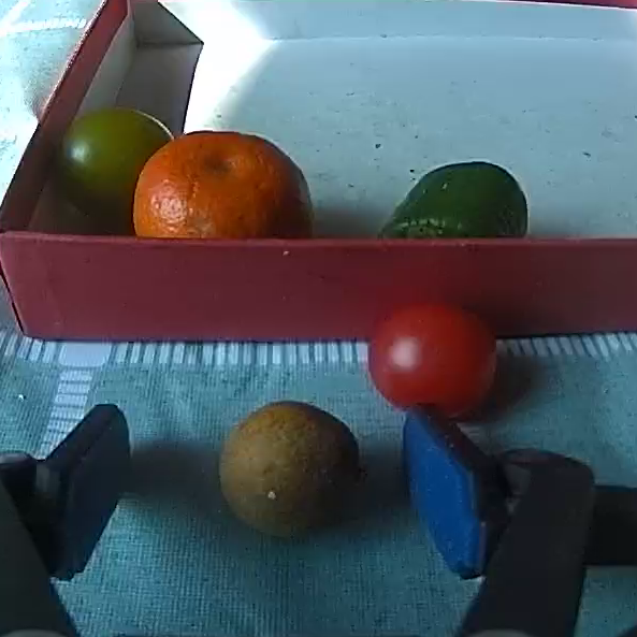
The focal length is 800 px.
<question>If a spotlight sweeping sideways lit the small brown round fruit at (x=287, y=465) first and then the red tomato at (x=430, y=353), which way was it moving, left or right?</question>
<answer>right</answer>
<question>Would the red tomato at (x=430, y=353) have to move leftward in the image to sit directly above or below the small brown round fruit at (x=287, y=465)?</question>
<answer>yes</answer>
